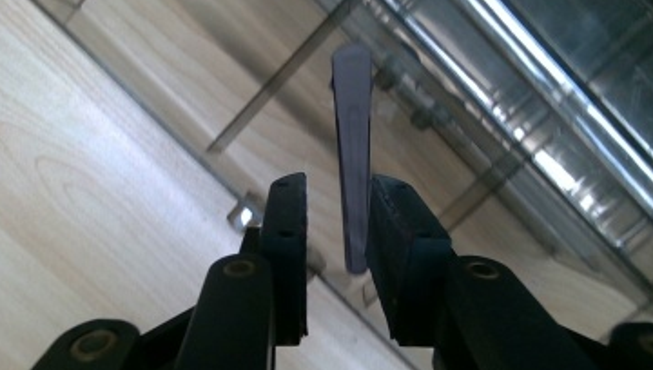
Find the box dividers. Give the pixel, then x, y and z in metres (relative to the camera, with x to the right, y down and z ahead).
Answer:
[285, 73], at (-0.021, -0.058, 0.204)

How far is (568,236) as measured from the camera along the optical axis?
8.31 inches

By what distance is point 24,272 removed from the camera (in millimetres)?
217

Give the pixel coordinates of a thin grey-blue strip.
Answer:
(352, 147)

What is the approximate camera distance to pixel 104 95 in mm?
206

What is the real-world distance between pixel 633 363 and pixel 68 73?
0.822 feet

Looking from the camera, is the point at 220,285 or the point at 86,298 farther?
the point at 86,298

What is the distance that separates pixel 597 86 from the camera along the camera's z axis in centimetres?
20.2

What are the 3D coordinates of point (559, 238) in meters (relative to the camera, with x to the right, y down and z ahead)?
(0.121, 0.028, 0.211)

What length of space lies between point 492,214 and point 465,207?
1.5 cm

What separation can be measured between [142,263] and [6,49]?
137 mm

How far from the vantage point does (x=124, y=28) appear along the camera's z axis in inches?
7.98

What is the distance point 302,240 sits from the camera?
7.9 centimetres

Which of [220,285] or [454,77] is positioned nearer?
[220,285]

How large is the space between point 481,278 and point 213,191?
0.547 feet

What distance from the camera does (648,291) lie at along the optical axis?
0.214 meters

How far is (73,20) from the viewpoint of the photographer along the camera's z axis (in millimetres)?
202

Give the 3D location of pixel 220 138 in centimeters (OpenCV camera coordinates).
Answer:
(-5.7, -2.5, 20.8)
